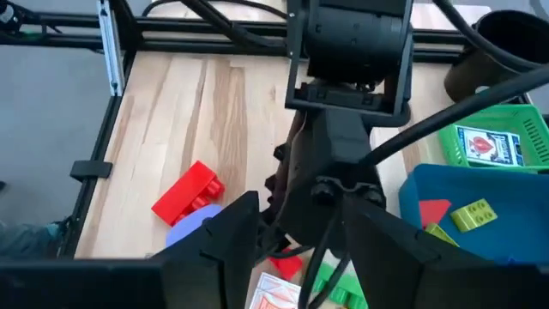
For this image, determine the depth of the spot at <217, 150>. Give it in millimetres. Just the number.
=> 461
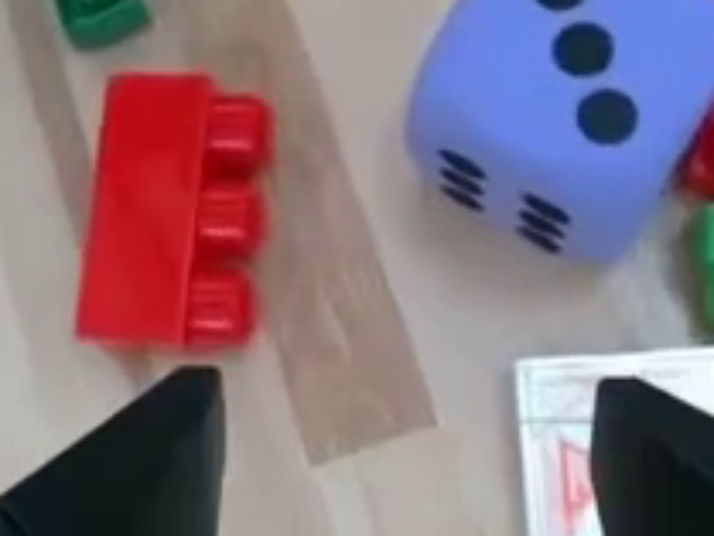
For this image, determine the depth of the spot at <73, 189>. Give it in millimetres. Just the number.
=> 412
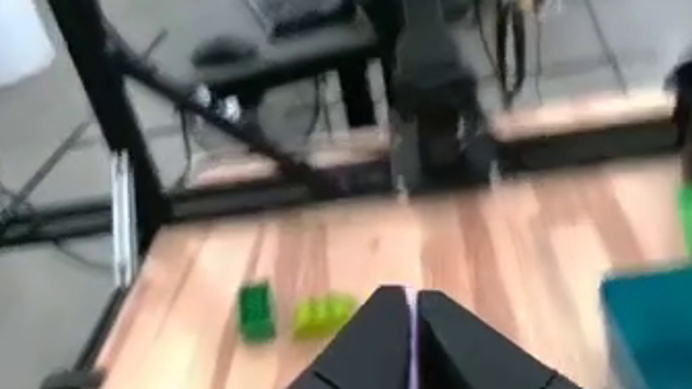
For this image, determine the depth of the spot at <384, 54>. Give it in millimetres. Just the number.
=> 1120
